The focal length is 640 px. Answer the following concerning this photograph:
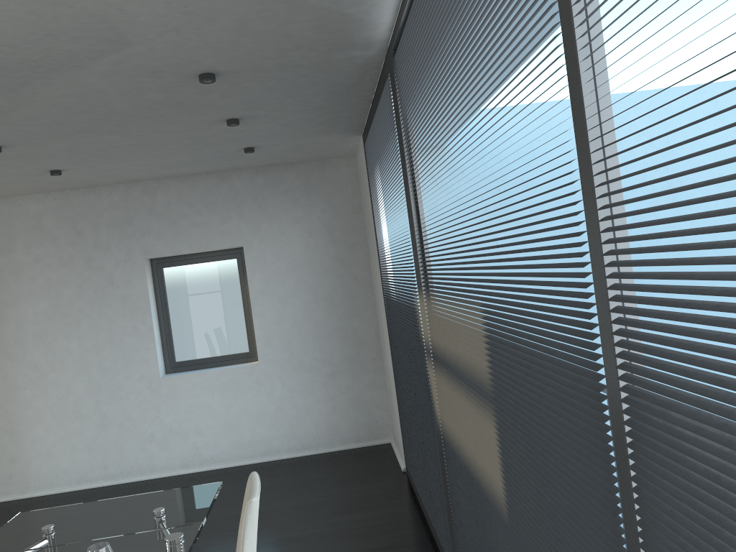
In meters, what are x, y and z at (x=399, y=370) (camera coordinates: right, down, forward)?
(0.22, 0.68, 4.58)

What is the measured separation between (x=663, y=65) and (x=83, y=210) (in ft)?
19.0

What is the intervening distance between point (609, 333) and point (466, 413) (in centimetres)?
135

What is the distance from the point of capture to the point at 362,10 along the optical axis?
261cm

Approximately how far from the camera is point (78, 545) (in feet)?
8.07

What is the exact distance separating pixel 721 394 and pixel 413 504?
152 inches

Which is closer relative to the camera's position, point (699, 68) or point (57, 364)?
point (699, 68)

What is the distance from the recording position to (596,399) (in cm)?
114

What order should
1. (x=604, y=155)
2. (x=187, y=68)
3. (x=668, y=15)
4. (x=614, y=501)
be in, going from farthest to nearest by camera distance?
(x=187, y=68) → (x=614, y=501) → (x=604, y=155) → (x=668, y=15)

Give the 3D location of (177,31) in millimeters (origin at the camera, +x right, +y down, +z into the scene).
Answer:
(-771, -988, 2574)

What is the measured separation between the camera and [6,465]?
573 cm

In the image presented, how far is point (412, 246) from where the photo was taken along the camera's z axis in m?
3.16

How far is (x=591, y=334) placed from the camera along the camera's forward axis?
1.15 m

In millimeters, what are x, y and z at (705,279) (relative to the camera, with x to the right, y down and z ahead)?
(406, 5, 767)

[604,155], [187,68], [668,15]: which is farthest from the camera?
[187,68]

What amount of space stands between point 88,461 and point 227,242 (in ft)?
7.72

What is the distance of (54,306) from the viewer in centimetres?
576

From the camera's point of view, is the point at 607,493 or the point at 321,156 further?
the point at 321,156

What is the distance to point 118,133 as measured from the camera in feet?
13.2

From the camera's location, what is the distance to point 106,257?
579 cm

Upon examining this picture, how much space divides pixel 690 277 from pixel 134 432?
5791 mm

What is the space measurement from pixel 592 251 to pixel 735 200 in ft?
1.26

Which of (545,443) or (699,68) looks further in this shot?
(545,443)
